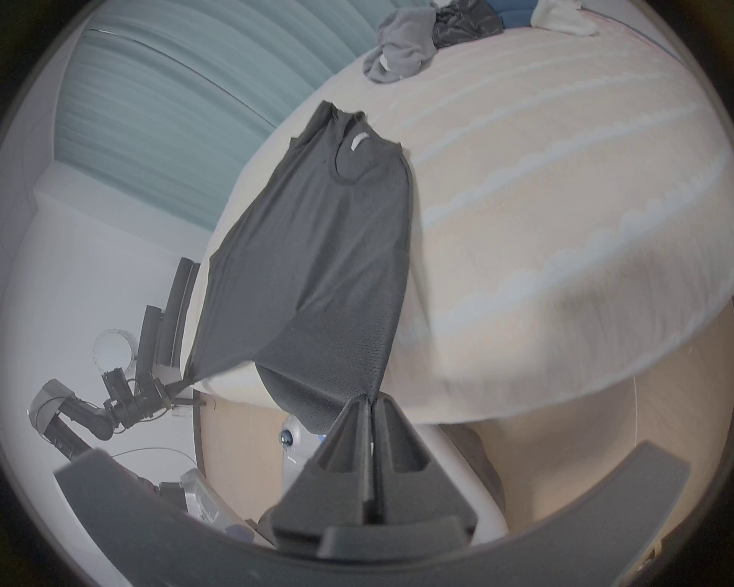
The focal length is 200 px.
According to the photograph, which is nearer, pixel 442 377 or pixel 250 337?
pixel 442 377

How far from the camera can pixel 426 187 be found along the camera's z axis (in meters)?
0.15

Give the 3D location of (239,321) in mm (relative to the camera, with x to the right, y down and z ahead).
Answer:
(-199, 45, 280)

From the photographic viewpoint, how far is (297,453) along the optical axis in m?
0.34

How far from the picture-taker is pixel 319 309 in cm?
16.8

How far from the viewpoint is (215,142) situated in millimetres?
1151

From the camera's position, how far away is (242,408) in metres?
1.06

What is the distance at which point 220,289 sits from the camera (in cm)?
39.6

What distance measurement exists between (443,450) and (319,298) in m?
0.29

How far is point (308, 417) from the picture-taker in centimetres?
13.4

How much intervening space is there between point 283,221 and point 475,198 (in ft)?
0.86

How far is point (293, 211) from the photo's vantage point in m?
0.27

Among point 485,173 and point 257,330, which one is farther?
point 257,330

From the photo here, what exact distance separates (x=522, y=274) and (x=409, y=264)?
71 millimetres

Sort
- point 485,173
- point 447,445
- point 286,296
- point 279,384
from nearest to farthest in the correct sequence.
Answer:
point 485,173 → point 279,384 → point 286,296 → point 447,445

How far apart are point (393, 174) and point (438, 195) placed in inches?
2.09

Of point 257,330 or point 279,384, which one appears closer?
point 279,384

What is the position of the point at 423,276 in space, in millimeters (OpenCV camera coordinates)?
(39, -11, 129)

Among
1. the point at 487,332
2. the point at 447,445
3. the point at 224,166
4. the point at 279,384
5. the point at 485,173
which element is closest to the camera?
the point at 487,332

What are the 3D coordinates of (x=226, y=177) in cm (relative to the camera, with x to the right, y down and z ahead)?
(-136.3, -112.3, 151.4)

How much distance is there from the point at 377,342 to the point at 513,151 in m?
0.17

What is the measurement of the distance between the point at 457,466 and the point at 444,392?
25.1 centimetres

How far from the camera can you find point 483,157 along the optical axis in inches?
4.89
